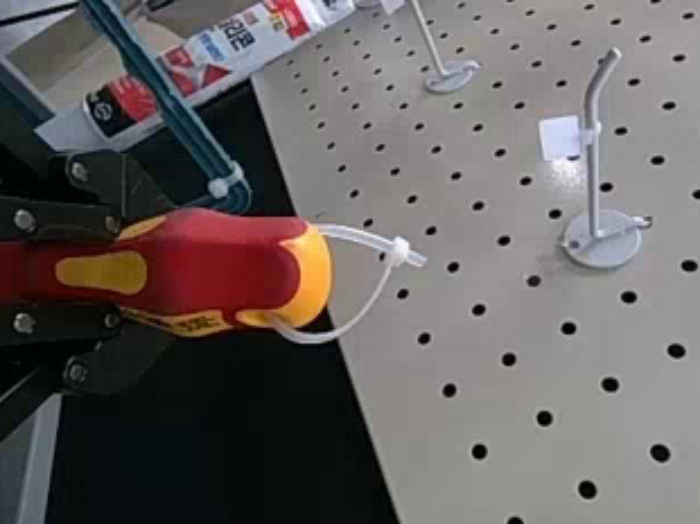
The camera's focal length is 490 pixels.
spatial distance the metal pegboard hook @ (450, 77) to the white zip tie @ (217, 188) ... 0.197 m.
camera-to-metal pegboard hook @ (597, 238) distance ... 0.233 m.
